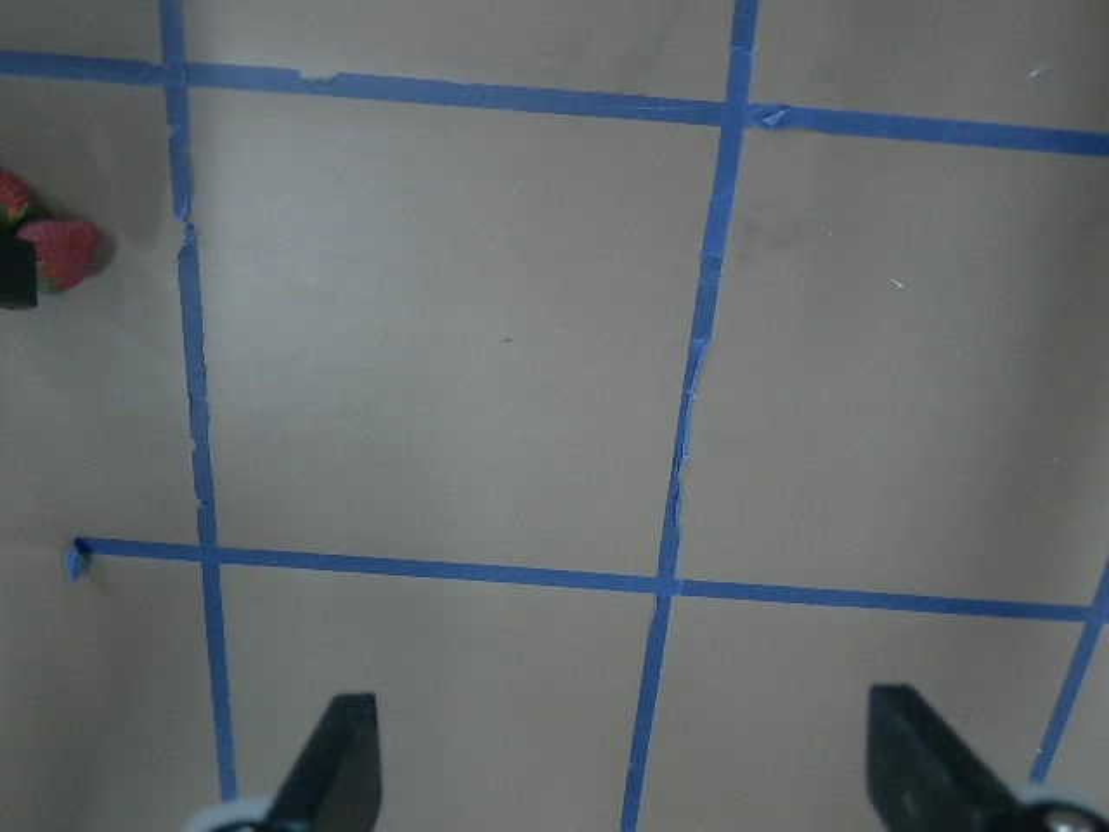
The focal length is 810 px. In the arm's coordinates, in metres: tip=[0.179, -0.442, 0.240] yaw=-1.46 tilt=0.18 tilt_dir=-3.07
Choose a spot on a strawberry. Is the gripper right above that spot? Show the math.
Strawberry: at (63, 243)
Spot straight below the gripper: (588, 397)
Offset right in the image ≈ -0.230 m
Offset up in the image ≈ 0.083 m
Image right, in the arm's axes = (cos(yaw), sin(yaw)) = (cos(-1.46), sin(-1.46)) = (0.111, -0.994)
Image up, in the arm's axes = (-sin(yaw), cos(yaw)) = (0.994, 0.111)
Move = offset right · image right + offset up · image up = -0.230 · (0.111, -0.994) + 0.083 · (0.994, 0.111) = (0.057, 0.238) m
Target = tip + move = (0.179, -0.442) + (0.057, 0.238) = (0.236, -0.204) m
Length of the move = √(0.057² + 0.238²) = 0.245 m
Lined up (within 0.02 m)? 0.245 ≥ 0.02, so no
